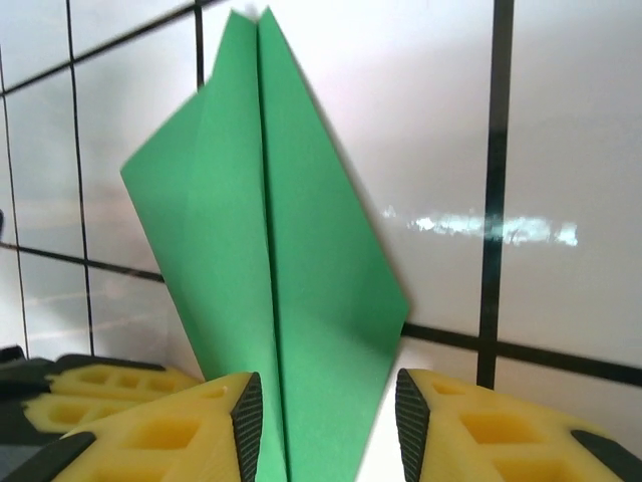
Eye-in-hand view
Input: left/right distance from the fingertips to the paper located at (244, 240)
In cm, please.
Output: Left 2.7 cm
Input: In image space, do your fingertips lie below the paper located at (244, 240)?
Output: Yes
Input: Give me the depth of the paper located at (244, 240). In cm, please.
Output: 12.7 cm
